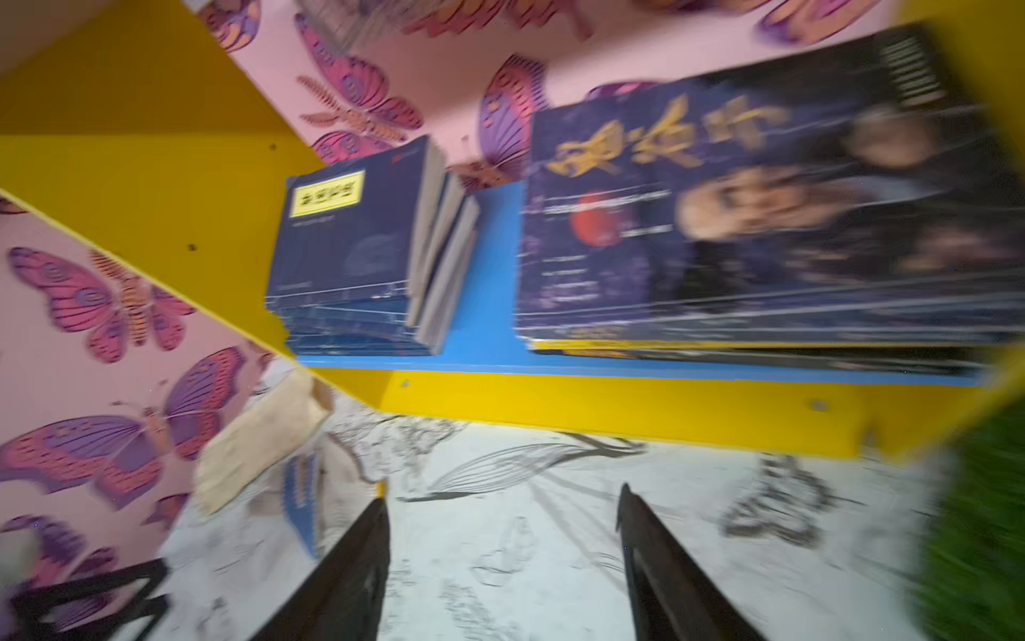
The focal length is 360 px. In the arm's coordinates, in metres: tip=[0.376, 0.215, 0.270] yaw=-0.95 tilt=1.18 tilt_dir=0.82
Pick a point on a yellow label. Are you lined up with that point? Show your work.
Yellow label: pixel (327, 195)
Where the gripper would land if it went straight down: (644, 583)
Gap right in the picture ≈ -0.187 m
Gap up in the picture ≈ 0.271 m
Picture right, in the arm's axes = (cos(yaw), sin(yaw)) = (cos(-0.95), sin(-0.95)) = (0.582, -0.813)
Picture up, in the arm's axes = (-sin(yaw), cos(yaw)) = (0.813, 0.582)
Move = gap right × picture right + gap up × picture up = -0.187 × (0.582, -0.813) + 0.271 × (0.813, 0.582) = (0.111, 0.310) m
Goal = tip + move = (0.376, 0.215) + (0.111, 0.310) = (0.487, 0.525) m
Distance to move = √(0.111² + 0.310²) = 0.329 m
Lined up (within 0.02 m)? 0.329 ≥ 0.02, so no
